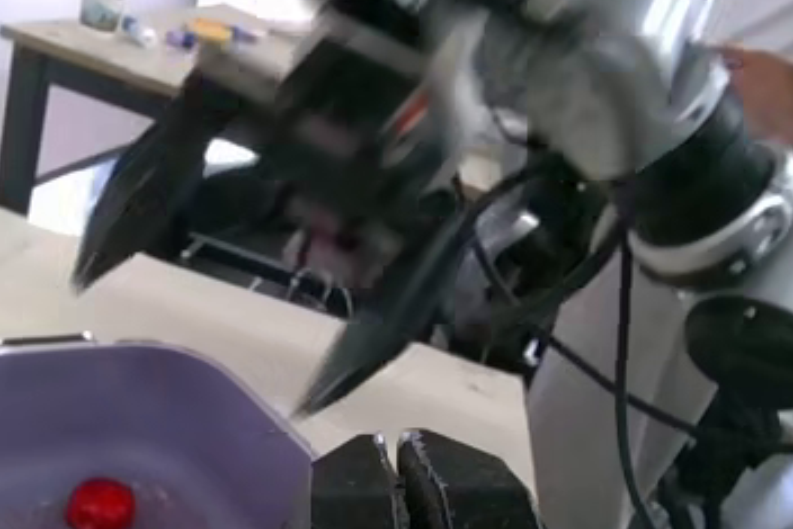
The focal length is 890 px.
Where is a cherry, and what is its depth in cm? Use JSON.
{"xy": [102, 503], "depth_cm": 38.0}
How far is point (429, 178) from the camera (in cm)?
25.9
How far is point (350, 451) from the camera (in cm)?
8.6
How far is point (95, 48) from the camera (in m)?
1.259
